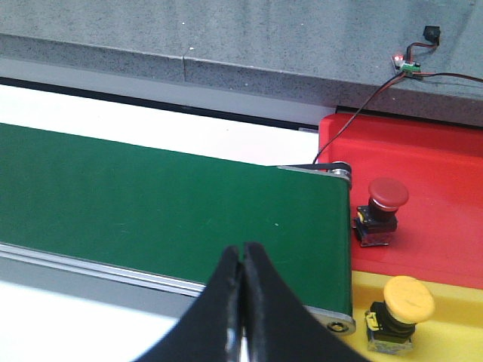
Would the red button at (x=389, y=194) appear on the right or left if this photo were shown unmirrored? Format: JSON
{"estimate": "right"}

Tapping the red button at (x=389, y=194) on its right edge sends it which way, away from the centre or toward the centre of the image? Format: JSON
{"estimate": "toward the centre"}

